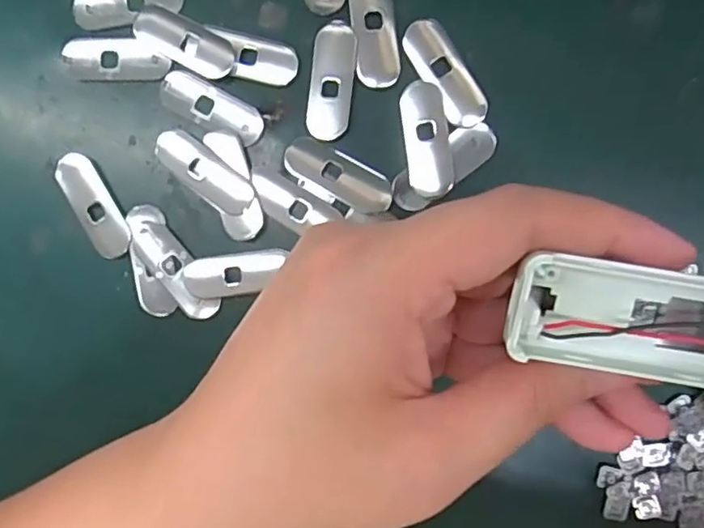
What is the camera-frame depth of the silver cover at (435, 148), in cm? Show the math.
Opposite edges: (419, 80), (434, 199)
True size across the line of sight ≈ 5.2 cm
Size in pixels = √((434 − 419)² + (199 − 80)²) = 120 px
Focal length ≈ 620 px
Distance = focal length × true size / size in pixels = 620 × 5.2 / 120 = 26.9 cm
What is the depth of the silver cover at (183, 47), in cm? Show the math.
Opposite edges: (136, 17), (232, 69)
True size across the line of sight ≈ 4.9 cm
Size in pixels = √((232 − 136)² + (69 − 17)²) = 109 px
Distance = focal length × true size / size in pixels = 620 × 4.9 / 109 = 27.9 cm
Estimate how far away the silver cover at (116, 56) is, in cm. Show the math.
Opposite edges: (61, 60), (170, 60)
True size across the line of sight ≈ 5.0 cm
Size in pixels = 170 − 61 = 109 px
Distance = focal length × true size / size in pixels = 620 × 5.0 / 109 = 28.4 cm
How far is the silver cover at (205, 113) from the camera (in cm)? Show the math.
Opposite edges: (161, 81), (262, 134)
True size across the line of sight ≈ 5.1 cm
Size in pixels = √((262 − 161)² + (134 − 81)²) = 114 px
Distance = focal length × true size / size in pixels = 620 × 5.1 / 114 = 27.7 cm
